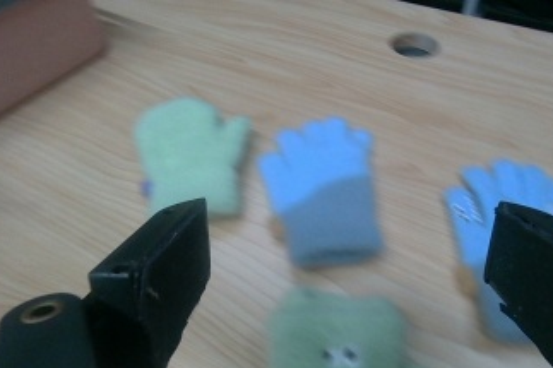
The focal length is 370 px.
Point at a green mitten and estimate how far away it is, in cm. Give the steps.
Position in the image: (339, 367)
Edge pixels: (271, 349), (404, 349)
Apparent span = 404 - 271 = 133 px
Real span ≈ 6.4 cm
Depth = focal length · real span / apparent span = 370 · 6.4 / 133 = 17.8 cm
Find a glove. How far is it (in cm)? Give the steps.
Position in the image: (315, 175)
Edge pixels: (269, 198), (373, 187)
Apparent span = √((373 - 269)² + (198 - 187)²) = 105 px
Real span ≈ 7.1 cm
Depth = focal length · real span / apparent span = 370 · 7.1 / 105 = 25.0 cm
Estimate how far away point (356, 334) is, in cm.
17.9
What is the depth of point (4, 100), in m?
0.322
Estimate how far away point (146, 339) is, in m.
0.066
